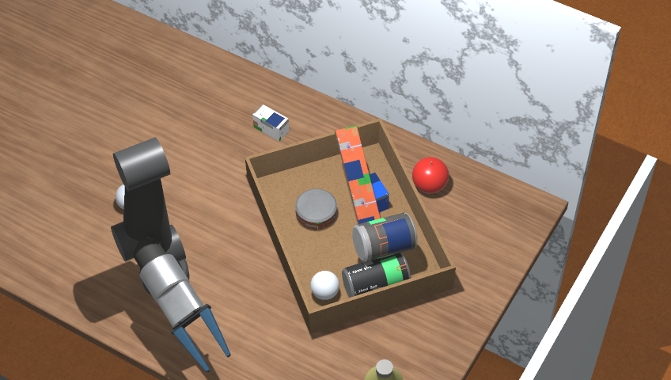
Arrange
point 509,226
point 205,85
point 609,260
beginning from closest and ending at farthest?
point 609,260 → point 509,226 → point 205,85

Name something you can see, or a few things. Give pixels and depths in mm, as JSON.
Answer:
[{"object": "can", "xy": [375, 274], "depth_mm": 2530}]

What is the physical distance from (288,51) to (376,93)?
0.225 metres

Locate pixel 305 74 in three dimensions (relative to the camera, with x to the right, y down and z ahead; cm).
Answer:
(-6.7, -26.0, 294.0)

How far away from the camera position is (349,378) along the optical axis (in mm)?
2469

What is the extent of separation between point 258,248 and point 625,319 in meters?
1.237

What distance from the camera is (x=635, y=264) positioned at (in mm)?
3549

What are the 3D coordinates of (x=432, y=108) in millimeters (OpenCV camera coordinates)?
(206, -174, 2785)

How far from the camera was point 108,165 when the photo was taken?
278.0 centimetres

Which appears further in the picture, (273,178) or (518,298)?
(518,298)

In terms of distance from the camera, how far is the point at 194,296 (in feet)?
7.871

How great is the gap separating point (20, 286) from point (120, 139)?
40.6 cm

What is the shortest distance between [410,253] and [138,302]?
549mm

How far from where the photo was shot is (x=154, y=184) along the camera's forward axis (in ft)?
7.630

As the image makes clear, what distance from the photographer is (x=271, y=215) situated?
260.5 centimetres

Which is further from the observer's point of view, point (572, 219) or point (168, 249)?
point (572, 219)

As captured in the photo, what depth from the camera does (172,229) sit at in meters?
2.508

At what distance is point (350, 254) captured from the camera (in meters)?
2.634
